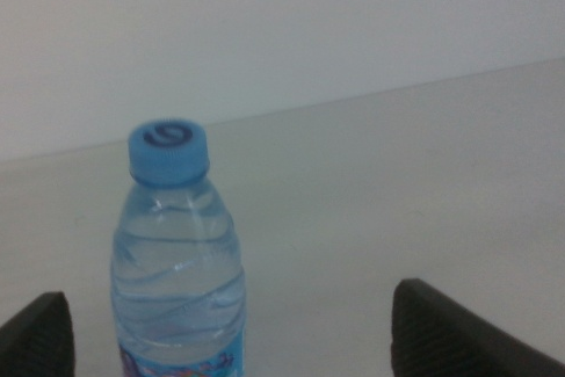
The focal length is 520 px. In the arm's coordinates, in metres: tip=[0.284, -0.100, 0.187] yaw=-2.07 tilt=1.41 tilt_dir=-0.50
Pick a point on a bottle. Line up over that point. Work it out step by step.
Bottle: at (173, 333)
Spot straight below the gripper: below the picture
Gap right in the picture: about -0.027 m
Gap up in the picture: about 0.093 m
Picture right, in the arm's axes = (cos(yaw), sin(yaw)) = (cos(-2.07), sin(-2.07)) = (-0.479, -0.878)
Picture up, in the arm's axes = (-sin(yaw), cos(yaw)) = (0.878, -0.479)
Move = gap right * picture right + gap up * picture up = -0.027 * (-0.479, -0.878) + 0.093 * (0.878, -0.479) = (0.095, -0.021) m
New position = tip + move = (0.284, -0.100) + (0.095, -0.021) = (0.379, -0.121) m
Length of the move = sqrt(0.095^2 + (-0.021)^2) = 0.097 m
Lined up before the move (within 0.02 m)? 0.097 >= 0.02, so no
